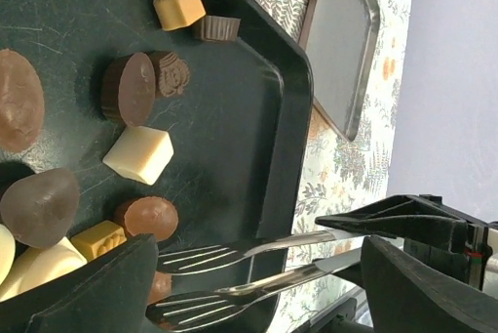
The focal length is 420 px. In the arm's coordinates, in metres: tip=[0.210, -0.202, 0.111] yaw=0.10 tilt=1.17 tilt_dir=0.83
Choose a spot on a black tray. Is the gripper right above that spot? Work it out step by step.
Black tray: at (37, 3)
Going straight down, the gripper lands at: (71, 204)
Gap right in the picture ≈ -0.008 m
Gap up in the picture ≈ 0.088 m
Picture right, in the arm's axes = (cos(yaw), sin(yaw)) = (cos(0.10), sin(0.10)) = (0.995, 0.100)
Picture up, in the arm's axes = (-sin(yaw), cos(yaw)) = (-0.100, 0.995)
Move = gap right * picture right + gap up * picture up = -0.008 * (0.995, 0.100) + 0.088 * (-0.100, 0.995) = (-0.017, 0.087) m
New position = tip + move = (0.210, -0.202) + (-0.017, 0.087) = (0.193, -0.115) m
Distance to move = sqrt((-0.017)^2 + 0.087^2) = 0.089 m
Lined up (within 0.02 m)? 0.089 >= 0.02, so no
